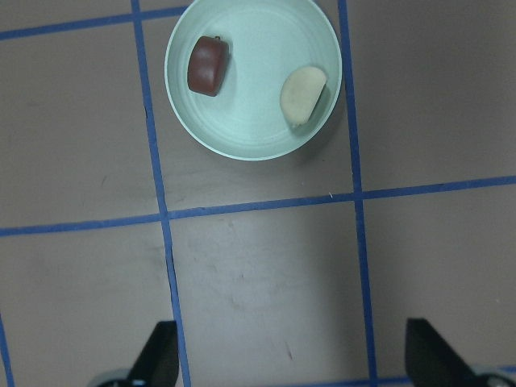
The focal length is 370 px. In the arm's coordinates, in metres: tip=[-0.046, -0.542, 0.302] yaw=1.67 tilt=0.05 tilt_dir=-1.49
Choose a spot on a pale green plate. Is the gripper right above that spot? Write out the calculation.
Pale green plate: pixel (275, 36)
Going straight down, the gripper lands at: (283, 215)
Gap right in the image ~ -0.010 m
Gap up in the image ~ 0.212 m
Image right, in the arm's axes = (cos(yaw), sin(yaw)) = (cos(1.67), sin(1.67)) = (-0.099, 0.995)
Image up, in the arm's axes = (-sin(yaw), cos(yaw)) = (-0.995, -0.099)
Move = gap right * image right + gap up * image up = -0.010 * (-0.099, 0.995) + 0.212 * (-0.995, -0.099) = (-0.210, -0.031) m
New position = tip + move = (-0.046, -0.542) + (-0.210, -0.031) = (-0.256, -0.573) m
Distance to move = sqrt((-0.210)**2 + (-0.031)**2) = 0.212 m
Lined up (within 0.02 m)? 0.212 >= 0.02, so no
